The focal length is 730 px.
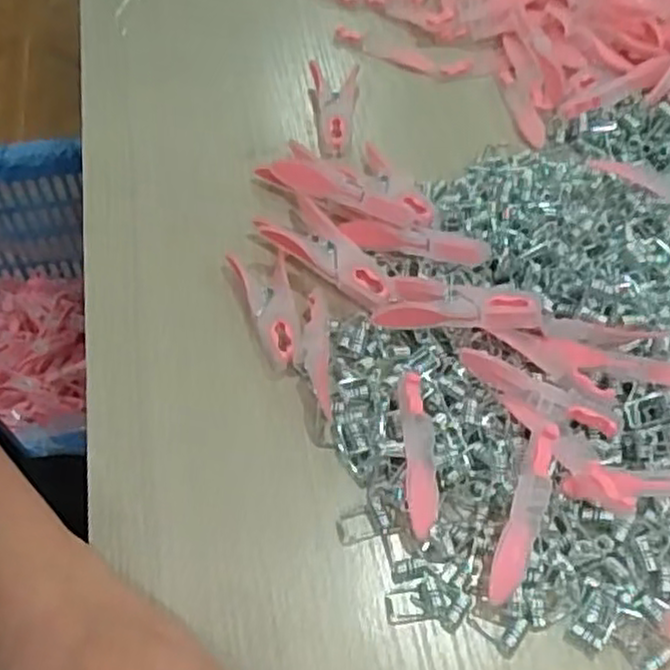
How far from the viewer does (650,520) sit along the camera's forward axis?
1.062 feet

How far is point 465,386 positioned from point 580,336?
60mm

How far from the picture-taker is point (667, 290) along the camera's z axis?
0.381 metres

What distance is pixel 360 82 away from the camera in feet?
1.588

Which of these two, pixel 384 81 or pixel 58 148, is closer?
pixel 384 81

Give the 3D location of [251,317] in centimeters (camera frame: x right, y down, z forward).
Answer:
(-4.3, -0.9, 37.9)

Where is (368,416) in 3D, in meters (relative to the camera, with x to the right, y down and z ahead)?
(0.015, 0.038, 0.342)

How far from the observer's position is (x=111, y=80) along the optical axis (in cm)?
49.6

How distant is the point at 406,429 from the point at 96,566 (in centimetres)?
14.6

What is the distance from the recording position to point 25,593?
0.263 metres

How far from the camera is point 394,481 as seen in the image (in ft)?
1.076

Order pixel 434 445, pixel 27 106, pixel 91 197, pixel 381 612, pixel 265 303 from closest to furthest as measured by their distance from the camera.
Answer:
pixel 381 612
pixel 434 445
pixel 265 303
pixel 91 197
pixel 27 106

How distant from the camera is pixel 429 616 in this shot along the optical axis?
299mm

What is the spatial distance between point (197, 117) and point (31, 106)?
3.707ft

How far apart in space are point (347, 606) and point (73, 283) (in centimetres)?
87.2

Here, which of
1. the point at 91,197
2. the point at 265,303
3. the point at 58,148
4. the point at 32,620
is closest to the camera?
the point at 32,620

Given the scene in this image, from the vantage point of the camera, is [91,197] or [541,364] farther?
[91,197]

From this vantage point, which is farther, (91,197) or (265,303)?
(91,197)

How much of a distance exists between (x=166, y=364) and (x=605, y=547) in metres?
0.224

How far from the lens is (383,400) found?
0.348 meters

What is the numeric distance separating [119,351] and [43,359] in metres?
0.652

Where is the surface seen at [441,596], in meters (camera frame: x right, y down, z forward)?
(0.044, 0.109, 0.302)

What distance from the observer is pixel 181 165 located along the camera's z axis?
0.455 m
